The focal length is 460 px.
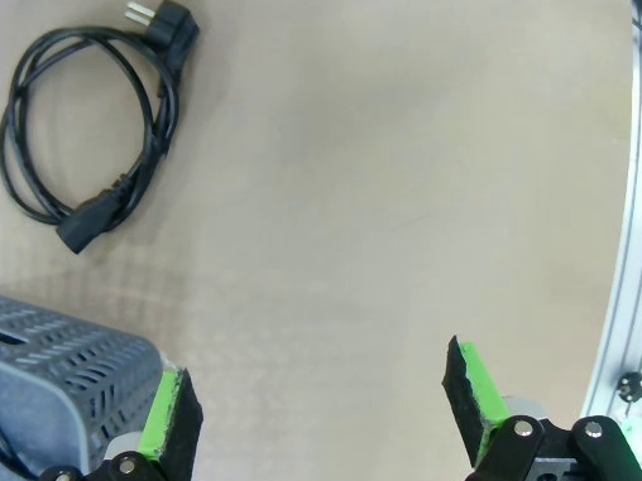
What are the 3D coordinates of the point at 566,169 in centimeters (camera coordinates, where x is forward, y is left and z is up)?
(28.6, -17.1, 5.0)

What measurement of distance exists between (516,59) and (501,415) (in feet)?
0.883

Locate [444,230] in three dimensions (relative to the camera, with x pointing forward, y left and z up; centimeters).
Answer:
(29.2, -8.0, 0.7)

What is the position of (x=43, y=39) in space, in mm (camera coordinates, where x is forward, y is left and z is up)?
(274, 206, 150)

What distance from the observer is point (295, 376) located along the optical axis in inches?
11.83

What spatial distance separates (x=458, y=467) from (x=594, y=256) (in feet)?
0.600

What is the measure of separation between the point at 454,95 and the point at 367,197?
0.300 ft

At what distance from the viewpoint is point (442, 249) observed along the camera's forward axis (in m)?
0.292

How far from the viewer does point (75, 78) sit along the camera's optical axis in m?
0.300

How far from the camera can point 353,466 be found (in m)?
0.301

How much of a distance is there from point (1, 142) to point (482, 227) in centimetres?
37.0

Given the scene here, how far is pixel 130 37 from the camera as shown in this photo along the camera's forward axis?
276mm

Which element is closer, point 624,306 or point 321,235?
point 321,235

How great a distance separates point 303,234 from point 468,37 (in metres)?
0.178

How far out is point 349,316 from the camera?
0.297 m

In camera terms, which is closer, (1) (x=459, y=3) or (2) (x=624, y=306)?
(1) (x=459, y=3)

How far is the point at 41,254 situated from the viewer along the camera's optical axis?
307mm

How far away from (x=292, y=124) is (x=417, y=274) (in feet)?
0.419

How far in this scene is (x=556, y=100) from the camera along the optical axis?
284 millimetres

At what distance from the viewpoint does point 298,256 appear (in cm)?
29.7
